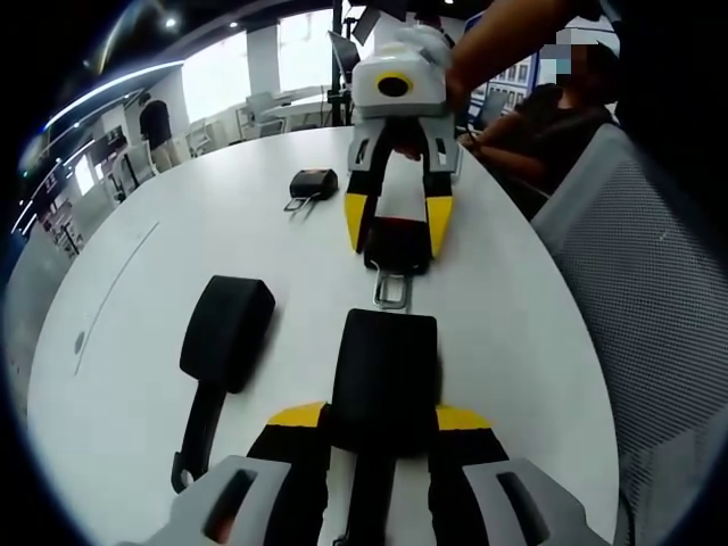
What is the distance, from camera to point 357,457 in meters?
0.10

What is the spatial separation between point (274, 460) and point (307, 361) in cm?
7.9

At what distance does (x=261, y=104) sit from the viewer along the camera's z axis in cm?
160.8

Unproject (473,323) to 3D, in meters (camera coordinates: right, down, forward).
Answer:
(0.068, 0.022, 0.156)

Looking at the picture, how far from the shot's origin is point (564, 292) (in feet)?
0.56

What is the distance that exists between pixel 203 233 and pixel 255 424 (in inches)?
9.43

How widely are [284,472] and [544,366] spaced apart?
16.3 centimetres

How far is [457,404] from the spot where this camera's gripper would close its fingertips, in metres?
0.04

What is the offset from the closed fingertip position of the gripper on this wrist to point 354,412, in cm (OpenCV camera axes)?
(-1.3, -0.5, -1.8)

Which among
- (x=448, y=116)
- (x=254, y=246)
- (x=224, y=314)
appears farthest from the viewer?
(x=254, y=246)

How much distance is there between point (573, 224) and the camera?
18.9cm

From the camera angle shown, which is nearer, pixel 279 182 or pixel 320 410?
pixel 320 410

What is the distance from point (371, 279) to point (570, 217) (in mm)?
231

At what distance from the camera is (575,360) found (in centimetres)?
13.1

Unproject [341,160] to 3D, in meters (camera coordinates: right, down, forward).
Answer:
(-0.055, -0.215, 0.349)

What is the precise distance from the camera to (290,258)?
19.8 cm

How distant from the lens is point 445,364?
5.41 inches

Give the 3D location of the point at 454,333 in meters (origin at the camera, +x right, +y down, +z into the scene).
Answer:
(0.052, 0.027, 0.151)

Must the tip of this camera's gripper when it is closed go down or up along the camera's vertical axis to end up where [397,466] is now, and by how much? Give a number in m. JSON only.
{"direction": "down", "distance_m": 0.032}

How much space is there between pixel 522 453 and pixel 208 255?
0.31 meters

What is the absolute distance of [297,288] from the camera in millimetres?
176

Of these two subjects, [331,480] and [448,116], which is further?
[448,116]

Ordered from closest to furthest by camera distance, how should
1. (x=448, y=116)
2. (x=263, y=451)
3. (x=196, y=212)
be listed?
1. (x=263, y=451)
2. (x=448, y=116)
3. (x=196, y=212)

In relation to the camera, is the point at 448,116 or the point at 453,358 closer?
the point at 453,358

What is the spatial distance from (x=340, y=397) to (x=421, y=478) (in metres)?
0.06

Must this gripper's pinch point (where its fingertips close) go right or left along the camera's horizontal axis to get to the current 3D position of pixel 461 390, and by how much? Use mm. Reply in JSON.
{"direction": "right", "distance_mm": 47}

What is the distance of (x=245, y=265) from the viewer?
195 millimetres
